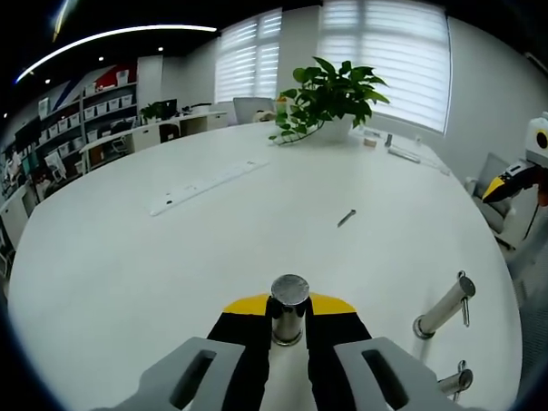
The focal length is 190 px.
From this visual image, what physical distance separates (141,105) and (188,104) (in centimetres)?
131.7

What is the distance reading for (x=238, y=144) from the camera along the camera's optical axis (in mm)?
624

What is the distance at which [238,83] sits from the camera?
3.060 m

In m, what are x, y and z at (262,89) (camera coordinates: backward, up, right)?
(-2.797, 1.944, -0.214)

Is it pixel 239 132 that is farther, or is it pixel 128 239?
pixel 239 132

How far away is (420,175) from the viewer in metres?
0.474

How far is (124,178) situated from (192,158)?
0.680 ft

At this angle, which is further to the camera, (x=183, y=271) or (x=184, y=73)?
(x=184, y=73)

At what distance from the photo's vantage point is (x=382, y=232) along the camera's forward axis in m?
0.232

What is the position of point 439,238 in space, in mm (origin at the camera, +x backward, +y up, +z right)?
(-215, -49, 258)

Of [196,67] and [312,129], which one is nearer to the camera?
[312,129]

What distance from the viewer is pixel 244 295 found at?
0.509 feet

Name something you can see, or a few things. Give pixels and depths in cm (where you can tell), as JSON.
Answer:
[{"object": "thin pin", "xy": [461, 366]}, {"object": "thicker pin", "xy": [445, 306]}, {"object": "potted plant", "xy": [332, 93], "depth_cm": 58.6}]

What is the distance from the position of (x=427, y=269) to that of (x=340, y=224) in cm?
13.4

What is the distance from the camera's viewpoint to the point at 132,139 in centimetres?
194.2

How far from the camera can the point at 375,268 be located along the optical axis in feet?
0.588

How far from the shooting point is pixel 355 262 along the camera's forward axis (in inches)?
7.40

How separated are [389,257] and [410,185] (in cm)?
30.4
